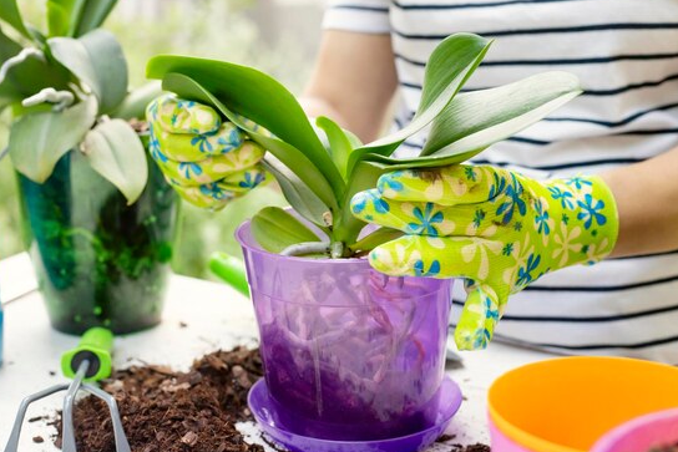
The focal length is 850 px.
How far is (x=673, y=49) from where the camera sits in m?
0.89

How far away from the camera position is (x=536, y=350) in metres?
0.89

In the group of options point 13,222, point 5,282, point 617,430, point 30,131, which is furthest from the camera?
point 13,222

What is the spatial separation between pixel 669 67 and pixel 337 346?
1.73ft

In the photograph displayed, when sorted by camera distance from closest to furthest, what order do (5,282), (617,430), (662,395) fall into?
(617,430) < (662,395) < (5,282)

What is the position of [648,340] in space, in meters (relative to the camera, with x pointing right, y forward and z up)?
(0.34, 0.94, -0.12)

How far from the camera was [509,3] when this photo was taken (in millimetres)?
933

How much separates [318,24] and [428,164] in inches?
115

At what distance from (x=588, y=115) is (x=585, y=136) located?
0.08ft

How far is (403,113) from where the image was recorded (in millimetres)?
1081

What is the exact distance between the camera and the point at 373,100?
3.72 ft

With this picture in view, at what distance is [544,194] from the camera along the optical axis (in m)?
0.64

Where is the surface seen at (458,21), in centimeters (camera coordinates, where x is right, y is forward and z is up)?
(13, 96, 23)

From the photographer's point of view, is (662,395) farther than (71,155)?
No

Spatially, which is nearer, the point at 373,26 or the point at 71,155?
the point at 71,155

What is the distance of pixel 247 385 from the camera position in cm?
75

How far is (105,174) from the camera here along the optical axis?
0.77m

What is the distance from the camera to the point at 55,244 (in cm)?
85

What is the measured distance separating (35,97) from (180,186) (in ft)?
0.60

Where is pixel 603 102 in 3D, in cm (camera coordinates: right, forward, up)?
(28, 92, 13)

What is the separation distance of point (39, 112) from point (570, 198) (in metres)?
0.50

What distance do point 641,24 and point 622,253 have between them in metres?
0.26

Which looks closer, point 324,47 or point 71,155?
point 71,155
